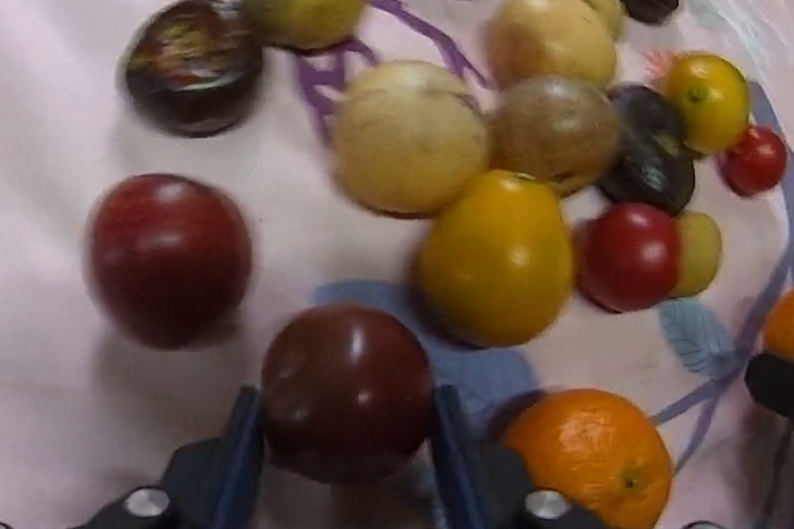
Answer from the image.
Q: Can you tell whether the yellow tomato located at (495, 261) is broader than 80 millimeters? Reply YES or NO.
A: NO
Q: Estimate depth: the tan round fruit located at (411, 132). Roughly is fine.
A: ~125 millimeters
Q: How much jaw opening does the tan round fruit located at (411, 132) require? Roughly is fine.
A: ~39 millimeters
